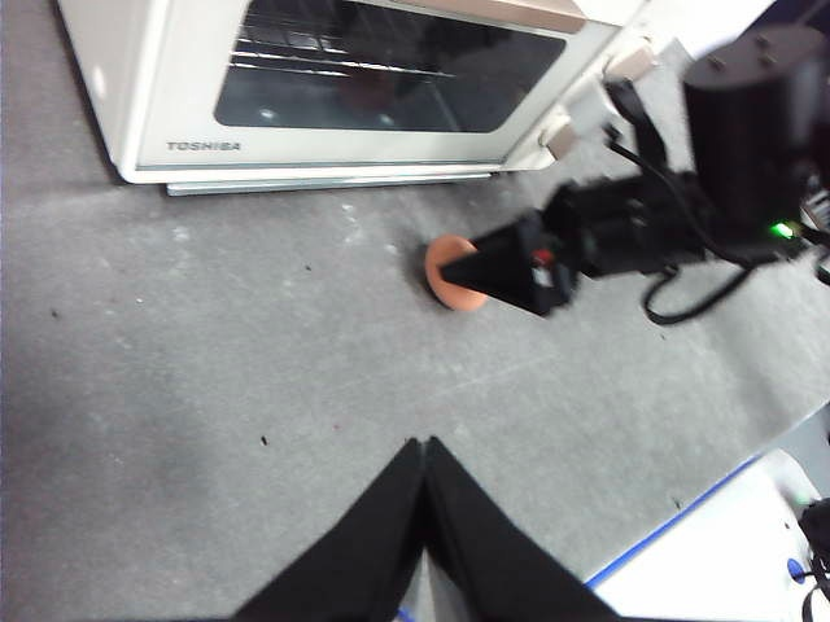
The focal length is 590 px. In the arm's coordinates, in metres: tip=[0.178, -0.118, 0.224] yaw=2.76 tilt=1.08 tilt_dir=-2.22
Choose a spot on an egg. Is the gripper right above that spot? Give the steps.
Egg: pixel (438, 257)
Where the gripper would land: below the image
Gap right in the image ≈ 0.096 m
Gap up in the image ≈ 0.239 m
Image right, in the arm's axes = (cos(yaw), sin(yaw)) = (cos(2.76), sin(2.76)) = (-0.928, 0.372)
Image up, in the arm's axes = (-sin(yaw), cos(yaw)) = (-0.372, -0.928)
Move = gap right * image right + gap up * image up = 0.096 * (-0.928, 0.372) + 0.239 * (-0.372, -0.928) = (-0.178, -0.186) m
Goal = tip + move = (0.178, -0.118) + (-0.178, -0.186) = (0.000, -0.304) m
Distance to move = sqrt((-0.178)^2 + (-0.186)^2) = 0.257 m
Lined up (within 0.02 m)? 0.257 >= 0.02, so no
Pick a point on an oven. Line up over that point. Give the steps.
Oven: pixel (183, 123)
Where the gripper would land: below the image
Gap right in the image ≈ -0.082 m
Gap up in the image ≈ 0.212 m
Image right, in the arm's axes = (cos(yaw), sin(yaw)) = (cos(2.76), sin(2.76)) = (-0.928, 0.372)
Image up, in the arm's axes = (-sin(yaw), cos(yaw)) = (-0.372, -0.928)
Move = gap right * image right + gap up * image up = -0.082 * (-0.928, 0.372) + 0.212 * (-0.372, -0.928) = (-0.003, -0.227) m
Goal = tip + move = (0.178, -0.118) + (-0.003, -0.227) = (0.175, -0.345) m
Distance to move = sqrt((-0.003)^2 + (-0.227)^2) = 0.227 m
Lined up already (within 0.02 m)? 0.227 >= 0.02, so no
